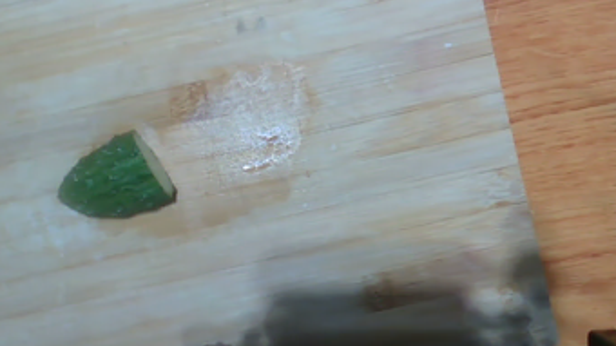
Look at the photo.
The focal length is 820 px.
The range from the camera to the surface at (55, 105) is 40 cm.
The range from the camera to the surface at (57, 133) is 40 cm.
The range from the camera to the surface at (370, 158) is 41 cm.
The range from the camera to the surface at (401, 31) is 41 cm.
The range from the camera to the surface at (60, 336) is 41 cm.
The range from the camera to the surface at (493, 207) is 42 cm.
